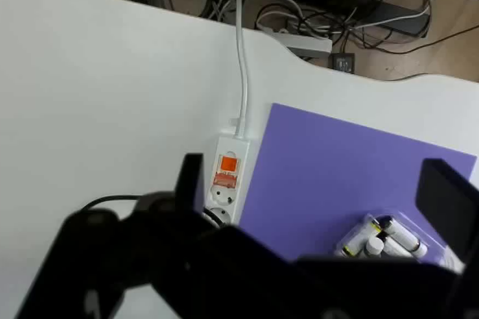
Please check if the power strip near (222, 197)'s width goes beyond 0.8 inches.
Yes
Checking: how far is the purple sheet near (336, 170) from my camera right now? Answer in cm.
62.3 centimetres
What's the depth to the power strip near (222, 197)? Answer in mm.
609 millimetres
